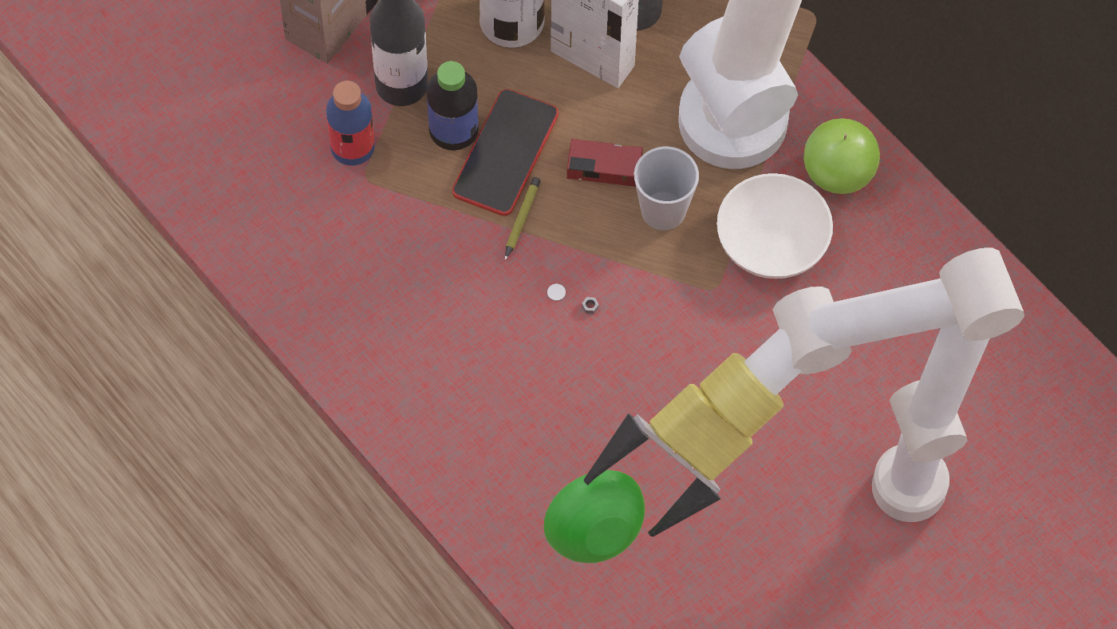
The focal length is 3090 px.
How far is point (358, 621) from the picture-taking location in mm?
4206

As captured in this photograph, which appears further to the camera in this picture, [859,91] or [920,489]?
[859,91]

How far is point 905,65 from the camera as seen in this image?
13.374ft

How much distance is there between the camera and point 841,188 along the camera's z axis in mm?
3394

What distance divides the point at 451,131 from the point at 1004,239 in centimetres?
103.2

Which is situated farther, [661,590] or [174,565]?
[174,565]

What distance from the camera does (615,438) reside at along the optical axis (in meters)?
3.040

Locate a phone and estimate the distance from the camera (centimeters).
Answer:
(505, 152), 344.7 centimeters

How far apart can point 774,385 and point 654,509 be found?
0.946 feet

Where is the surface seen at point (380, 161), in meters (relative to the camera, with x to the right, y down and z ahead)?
(-0.198, -0.171, 3.449)

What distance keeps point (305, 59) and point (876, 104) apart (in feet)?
3.334

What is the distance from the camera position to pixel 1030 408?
3.324 metres

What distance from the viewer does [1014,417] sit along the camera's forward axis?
3.320m

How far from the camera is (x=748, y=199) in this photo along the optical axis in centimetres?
341.6

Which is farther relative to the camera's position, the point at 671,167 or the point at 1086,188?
the point at 1086,188

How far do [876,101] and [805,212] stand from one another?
33.00 inches

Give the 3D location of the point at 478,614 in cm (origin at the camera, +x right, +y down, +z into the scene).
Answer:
(-10.9, 40.9, 421.2)

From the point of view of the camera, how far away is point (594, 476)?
9.982 feet

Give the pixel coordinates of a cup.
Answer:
(665, 186)
